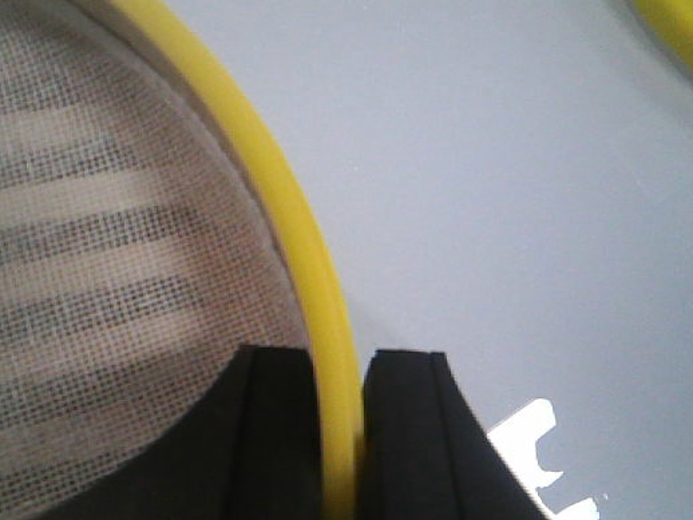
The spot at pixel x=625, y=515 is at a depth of 234 mm.
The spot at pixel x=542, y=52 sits 269 mm from the camera.
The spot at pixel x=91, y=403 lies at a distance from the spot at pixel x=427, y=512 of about 99 mm.
